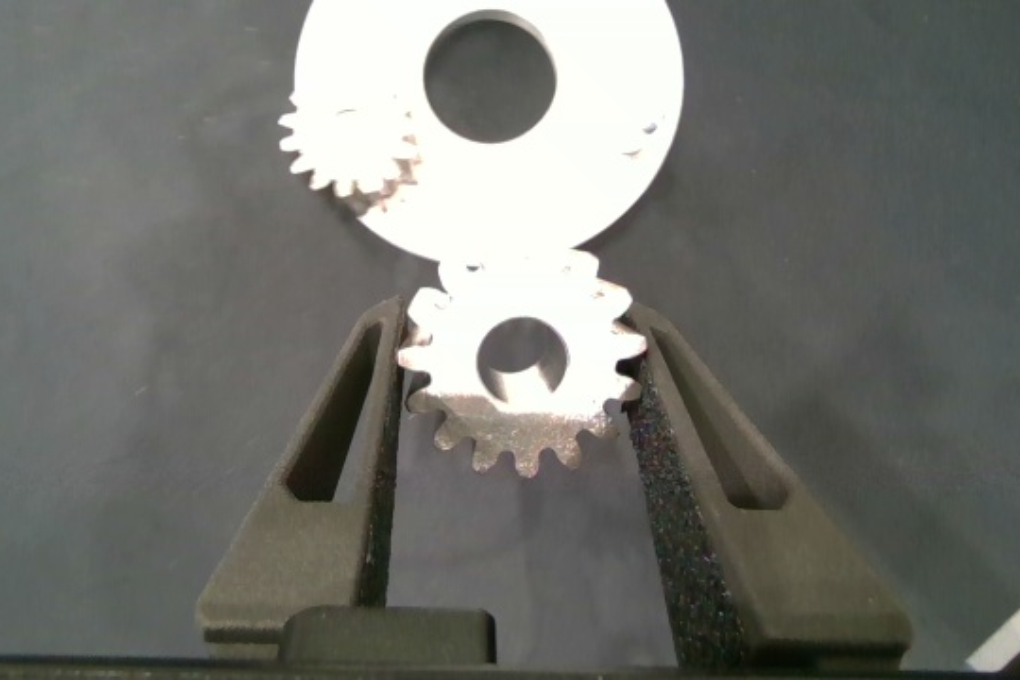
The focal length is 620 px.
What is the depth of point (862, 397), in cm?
22.2
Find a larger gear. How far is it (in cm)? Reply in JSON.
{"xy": [520, 407], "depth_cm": 10.3}
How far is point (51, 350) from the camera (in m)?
0.226
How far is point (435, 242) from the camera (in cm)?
21.7
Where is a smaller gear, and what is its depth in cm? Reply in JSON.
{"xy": [352, 140], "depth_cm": 19.1}
